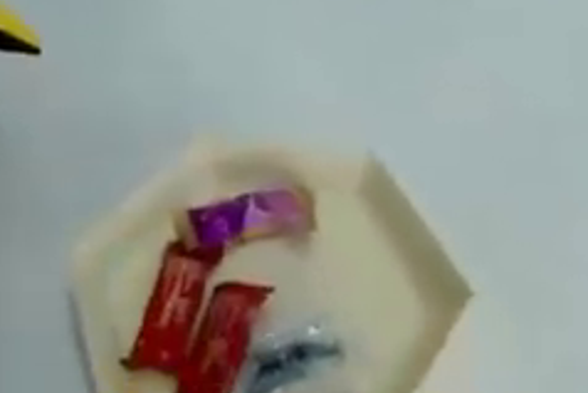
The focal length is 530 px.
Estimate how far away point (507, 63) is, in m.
0.48
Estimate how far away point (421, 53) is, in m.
0.47
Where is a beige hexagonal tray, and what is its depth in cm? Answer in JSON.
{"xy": [371, 275], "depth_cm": 30.7}
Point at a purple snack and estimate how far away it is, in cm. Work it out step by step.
Pixel: (268, 213)
Opposite edges: (177, 232), (313, 206)
Apparent size = sqrt((313 - 177)^2 + (232 - 206)^2) = 138 px
Actual size: about 8.5 cm
Depth = focal length * actual size / apparent size = 530 * 8.5 / 138 = 32.6 cm
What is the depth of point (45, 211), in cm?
32.9
